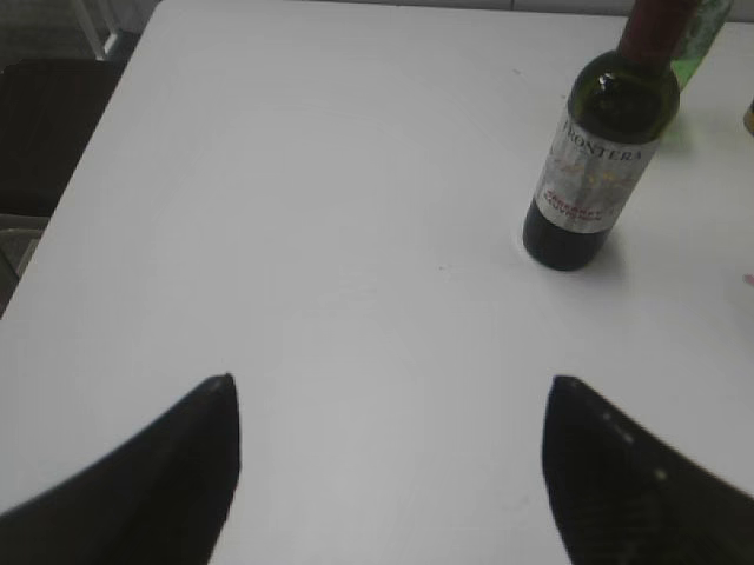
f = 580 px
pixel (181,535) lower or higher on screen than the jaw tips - lower
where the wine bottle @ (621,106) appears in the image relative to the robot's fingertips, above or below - above
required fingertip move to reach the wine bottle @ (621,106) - right by 5.1 in, up by 1.6 in and forward by 9.3 in
